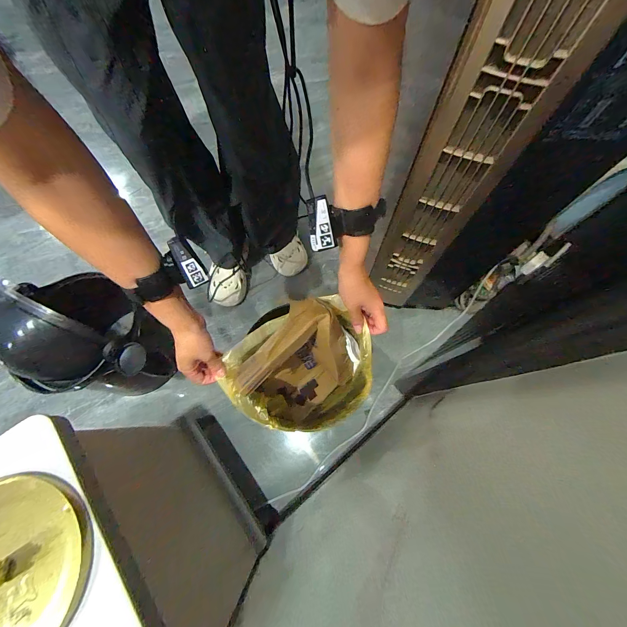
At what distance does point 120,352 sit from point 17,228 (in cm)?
88.6

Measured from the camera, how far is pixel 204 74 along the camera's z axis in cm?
43.4

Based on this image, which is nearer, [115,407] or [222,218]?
[222,218]

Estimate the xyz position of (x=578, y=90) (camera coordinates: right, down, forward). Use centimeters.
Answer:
(26.8, -22.5, 28.9)

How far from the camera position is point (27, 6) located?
339 mm

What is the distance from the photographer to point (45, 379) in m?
0.560

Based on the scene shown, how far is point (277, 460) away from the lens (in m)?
0.732

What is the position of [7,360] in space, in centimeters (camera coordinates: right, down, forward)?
(-54.1, 8.3, 50.3)

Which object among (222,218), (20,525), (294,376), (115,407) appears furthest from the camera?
(115,407)

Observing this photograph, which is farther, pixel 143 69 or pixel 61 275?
pixel 61 275

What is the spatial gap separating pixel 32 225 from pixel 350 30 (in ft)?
4.242

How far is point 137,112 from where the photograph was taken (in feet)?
1.360

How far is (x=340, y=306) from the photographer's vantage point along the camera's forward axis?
0.499 m

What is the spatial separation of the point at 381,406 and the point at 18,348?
0.776 metres

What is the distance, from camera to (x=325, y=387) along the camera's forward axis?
61.9cm

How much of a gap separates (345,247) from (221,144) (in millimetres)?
316

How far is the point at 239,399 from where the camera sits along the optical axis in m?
0.491

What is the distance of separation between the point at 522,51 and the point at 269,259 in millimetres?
741

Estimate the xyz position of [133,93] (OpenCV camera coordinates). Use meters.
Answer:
(-0.254, -0.310, 0.403)

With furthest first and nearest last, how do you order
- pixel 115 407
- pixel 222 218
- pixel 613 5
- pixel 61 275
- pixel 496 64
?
pixel 61 275
pixel 115 407
pixel 222 218
pixel 496 64
pixel 613 5

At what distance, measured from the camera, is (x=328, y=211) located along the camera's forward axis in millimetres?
379

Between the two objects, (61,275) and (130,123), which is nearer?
(130,123)

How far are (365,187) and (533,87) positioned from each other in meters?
0.184
